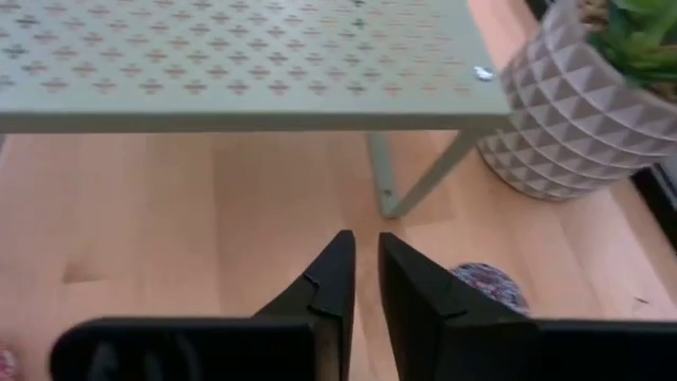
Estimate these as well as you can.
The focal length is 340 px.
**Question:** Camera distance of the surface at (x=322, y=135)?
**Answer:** Approximately 29.5 cm.

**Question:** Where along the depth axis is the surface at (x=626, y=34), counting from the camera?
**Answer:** About 19.9 cm from the camera.

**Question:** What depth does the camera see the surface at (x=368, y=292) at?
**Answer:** Somewhere near 24.4 cm.

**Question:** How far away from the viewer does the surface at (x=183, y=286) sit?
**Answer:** It's about 22.6 cm away.

